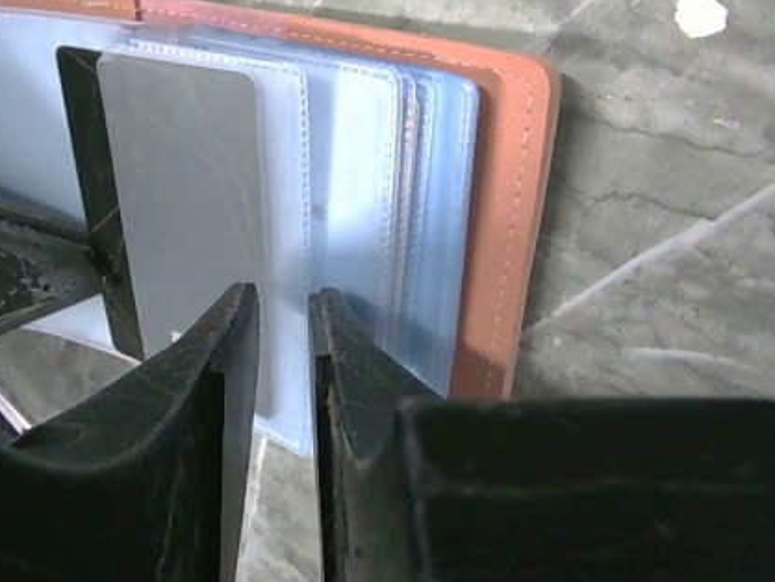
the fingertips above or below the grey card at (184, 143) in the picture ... below
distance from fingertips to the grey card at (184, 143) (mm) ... 40
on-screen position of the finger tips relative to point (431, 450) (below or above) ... above
